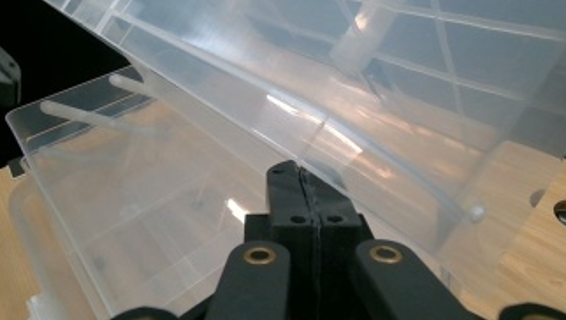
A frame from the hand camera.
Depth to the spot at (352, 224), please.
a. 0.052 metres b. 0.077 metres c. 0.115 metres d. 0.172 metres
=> b.
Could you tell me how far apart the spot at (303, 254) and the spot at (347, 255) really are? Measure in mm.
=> 9 millimetres.
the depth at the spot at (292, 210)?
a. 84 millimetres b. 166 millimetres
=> a.
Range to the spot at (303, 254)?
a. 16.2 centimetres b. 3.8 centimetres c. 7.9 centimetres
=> c.
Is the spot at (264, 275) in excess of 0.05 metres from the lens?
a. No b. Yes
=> b.
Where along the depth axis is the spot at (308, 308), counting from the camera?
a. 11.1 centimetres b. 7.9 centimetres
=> b.
